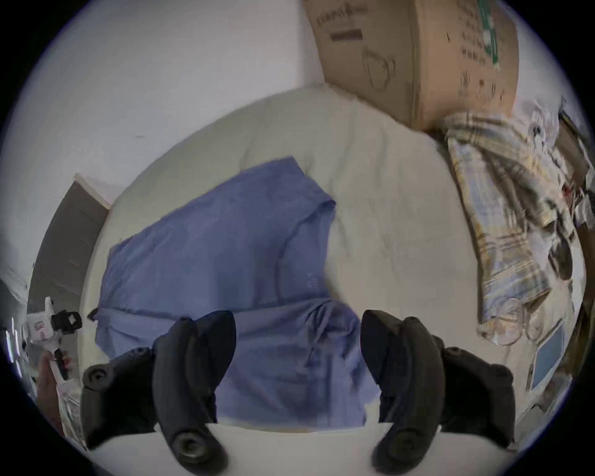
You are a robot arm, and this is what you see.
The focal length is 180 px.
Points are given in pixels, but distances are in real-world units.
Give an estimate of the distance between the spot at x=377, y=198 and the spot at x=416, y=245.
Approx. 7.9 cm

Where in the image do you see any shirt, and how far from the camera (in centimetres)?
x=209, y=245, 24.4 cm

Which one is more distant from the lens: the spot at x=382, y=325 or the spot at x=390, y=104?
The spot at x=390, y=104

